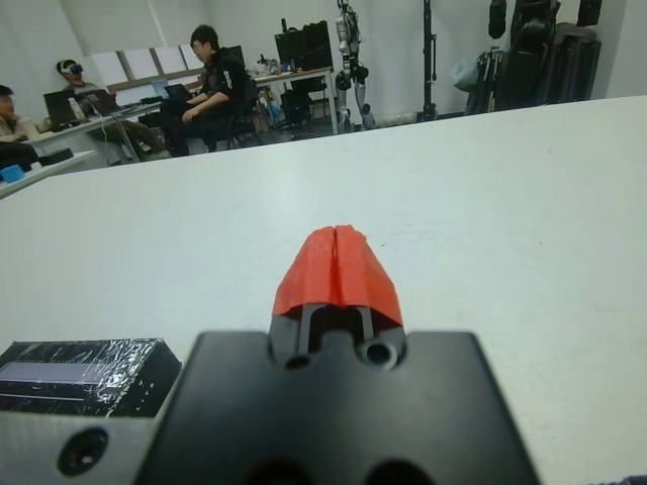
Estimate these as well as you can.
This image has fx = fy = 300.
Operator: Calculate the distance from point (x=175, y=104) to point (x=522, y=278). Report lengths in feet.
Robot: around 9.9 ft
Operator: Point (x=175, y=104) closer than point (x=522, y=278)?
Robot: nope
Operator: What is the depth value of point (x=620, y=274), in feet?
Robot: around 0.6 ft
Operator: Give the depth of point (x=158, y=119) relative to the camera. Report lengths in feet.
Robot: around 8.8 ft
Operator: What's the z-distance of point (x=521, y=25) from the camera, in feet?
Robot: around 5.2 ft
